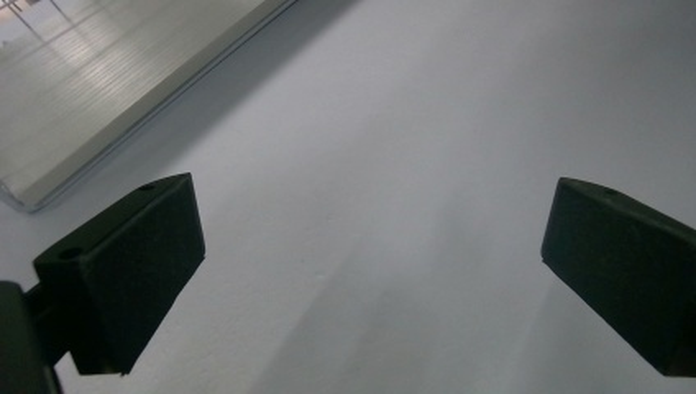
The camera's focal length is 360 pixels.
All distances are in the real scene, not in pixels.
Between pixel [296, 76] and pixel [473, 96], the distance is 10 cm.
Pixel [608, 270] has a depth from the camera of 7 cm.
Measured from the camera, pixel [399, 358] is 13 cm away.
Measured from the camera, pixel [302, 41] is 23 cm away.
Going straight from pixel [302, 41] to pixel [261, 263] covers 15 cm.
